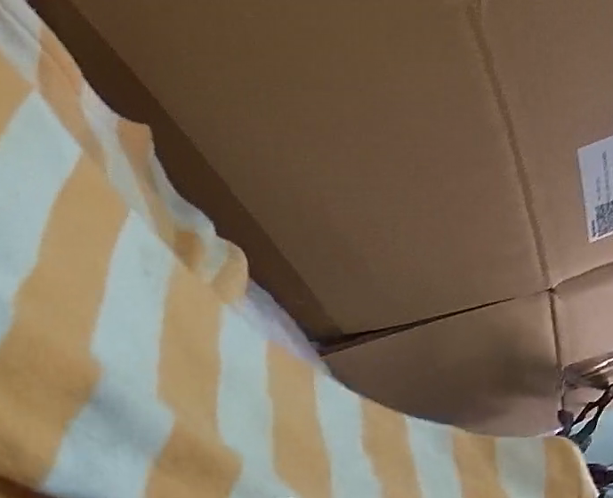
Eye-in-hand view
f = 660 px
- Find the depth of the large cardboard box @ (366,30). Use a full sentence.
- The camera sees the large cardboard box @ (366,30) at a depth of 263 mm.
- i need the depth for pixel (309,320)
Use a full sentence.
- The distance between the lens and pixel (309,320) is 419 mm.
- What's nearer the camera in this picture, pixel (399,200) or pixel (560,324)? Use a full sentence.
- Of pixel (399,200) and pixel (560,324), the shallower in depth is pixel (399,200).
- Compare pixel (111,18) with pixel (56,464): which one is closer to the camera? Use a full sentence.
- Of the two, pixel (111,18) and pixel (56,464), the one nearest the camera is pixel (56,464).
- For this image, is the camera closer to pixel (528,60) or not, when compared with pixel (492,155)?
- Yes
